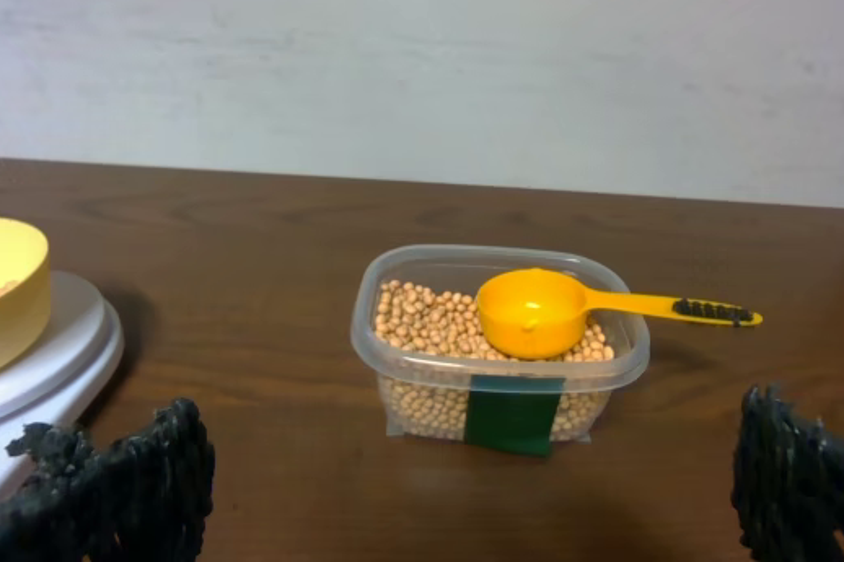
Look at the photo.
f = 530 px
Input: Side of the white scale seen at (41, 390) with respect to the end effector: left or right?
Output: left
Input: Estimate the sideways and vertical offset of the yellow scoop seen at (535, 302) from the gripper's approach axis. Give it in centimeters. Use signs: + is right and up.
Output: 4.0, -7.2
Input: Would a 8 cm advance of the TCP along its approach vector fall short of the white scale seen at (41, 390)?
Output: Yes
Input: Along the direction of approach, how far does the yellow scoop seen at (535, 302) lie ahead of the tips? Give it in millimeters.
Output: 193
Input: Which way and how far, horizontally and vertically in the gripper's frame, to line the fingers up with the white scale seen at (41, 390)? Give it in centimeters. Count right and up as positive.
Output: -22.2, -10.2
